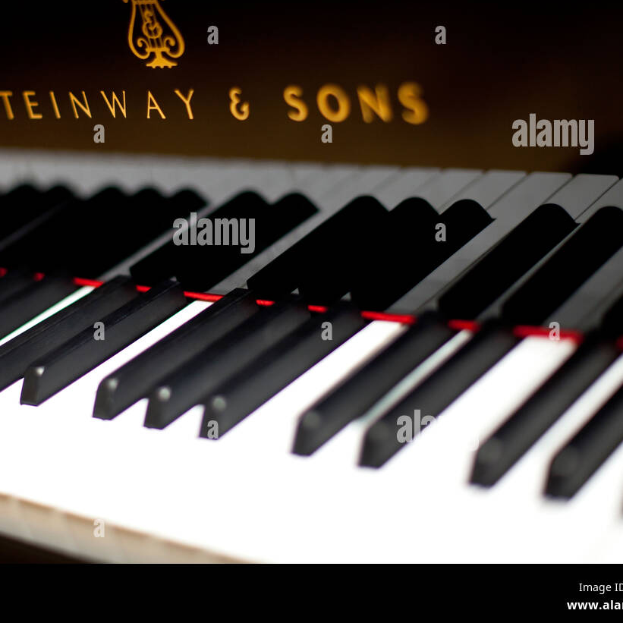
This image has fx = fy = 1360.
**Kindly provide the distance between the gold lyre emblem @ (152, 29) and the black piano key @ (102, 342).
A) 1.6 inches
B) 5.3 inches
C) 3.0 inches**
B

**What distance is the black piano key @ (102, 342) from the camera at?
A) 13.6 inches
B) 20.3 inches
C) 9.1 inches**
B

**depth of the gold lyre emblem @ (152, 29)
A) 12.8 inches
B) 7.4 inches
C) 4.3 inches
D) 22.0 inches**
D

